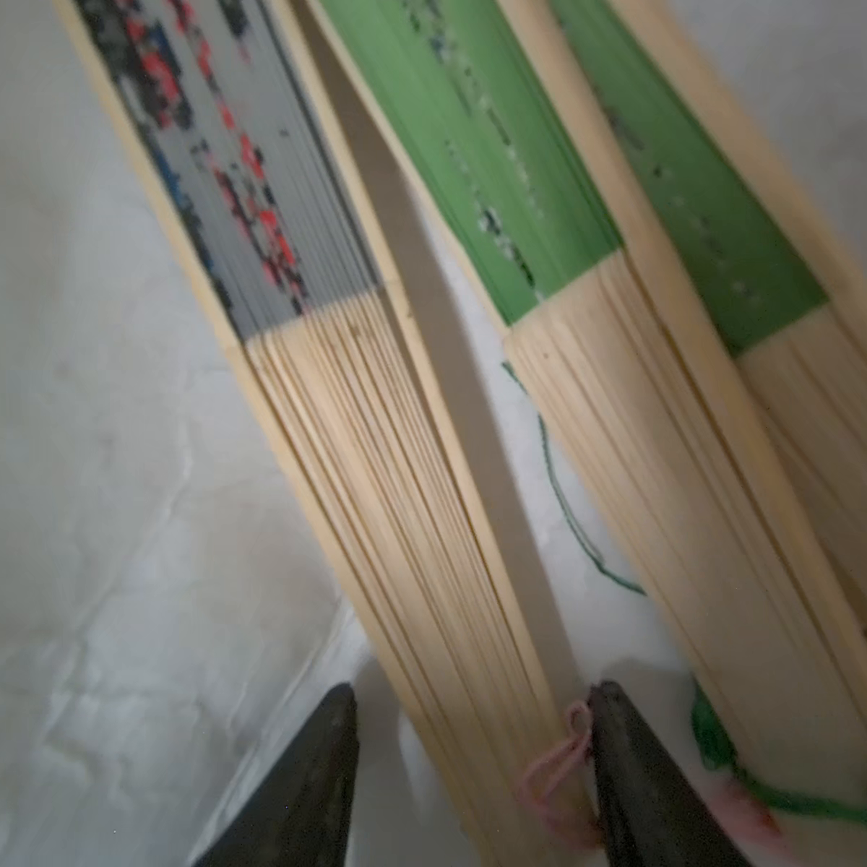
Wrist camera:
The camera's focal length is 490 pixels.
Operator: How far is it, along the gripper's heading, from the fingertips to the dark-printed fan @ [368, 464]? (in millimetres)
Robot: approximately 7 millimetres
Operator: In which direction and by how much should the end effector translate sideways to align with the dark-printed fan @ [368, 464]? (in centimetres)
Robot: left: 1.9 centimetres
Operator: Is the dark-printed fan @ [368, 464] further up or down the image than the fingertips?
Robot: up
